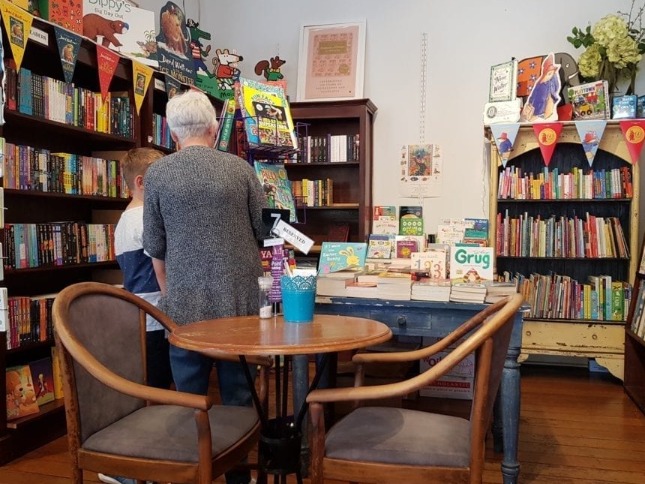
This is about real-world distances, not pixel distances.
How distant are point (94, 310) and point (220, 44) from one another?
396 cm

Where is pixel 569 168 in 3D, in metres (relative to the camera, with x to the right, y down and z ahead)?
(1.88, -0.56, 4.28)

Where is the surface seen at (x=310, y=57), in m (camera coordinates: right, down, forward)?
(-0.10, -1.54, 4.80)

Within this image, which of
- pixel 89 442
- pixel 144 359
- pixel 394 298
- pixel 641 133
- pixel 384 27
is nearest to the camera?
pixel 89 442

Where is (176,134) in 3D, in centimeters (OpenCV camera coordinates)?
(-52, -38, 204)

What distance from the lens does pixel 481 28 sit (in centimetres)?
447

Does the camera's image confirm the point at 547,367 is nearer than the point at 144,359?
No

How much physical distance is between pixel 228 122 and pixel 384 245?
1.01 metres

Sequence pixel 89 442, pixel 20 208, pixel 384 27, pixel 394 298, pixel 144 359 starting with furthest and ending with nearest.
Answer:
pixel 384 27, pixel 20 208, pixel 394 298, pixel 144 359, pixel 89 442

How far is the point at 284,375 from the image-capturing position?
1.78 m

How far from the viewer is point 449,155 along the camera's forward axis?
455 cm

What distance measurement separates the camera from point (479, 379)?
1372mm

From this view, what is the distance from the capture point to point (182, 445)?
1464mm

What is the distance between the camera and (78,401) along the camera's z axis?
5.02 ft

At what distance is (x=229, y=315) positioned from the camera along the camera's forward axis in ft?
6.33

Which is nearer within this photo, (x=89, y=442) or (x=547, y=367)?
(x=89, y=442)

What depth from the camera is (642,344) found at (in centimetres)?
336

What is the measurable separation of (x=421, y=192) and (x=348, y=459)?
134 inches

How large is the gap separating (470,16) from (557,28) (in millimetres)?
662

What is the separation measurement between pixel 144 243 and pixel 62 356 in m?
0.62

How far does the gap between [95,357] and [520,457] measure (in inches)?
77.4

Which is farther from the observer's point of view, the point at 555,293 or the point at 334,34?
the point at 334,34

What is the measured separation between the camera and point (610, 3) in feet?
13.8
